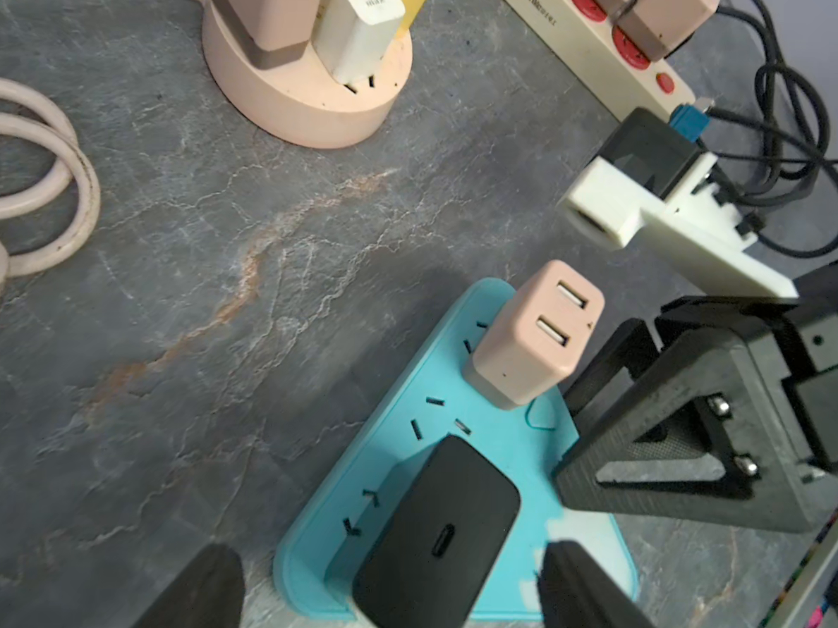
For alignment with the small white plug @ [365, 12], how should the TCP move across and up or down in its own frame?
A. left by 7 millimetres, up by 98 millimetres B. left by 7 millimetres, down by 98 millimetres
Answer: A
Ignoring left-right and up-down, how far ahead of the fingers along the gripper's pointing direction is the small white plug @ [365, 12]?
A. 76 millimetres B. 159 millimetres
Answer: B
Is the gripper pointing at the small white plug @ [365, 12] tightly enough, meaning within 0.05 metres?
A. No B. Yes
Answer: A
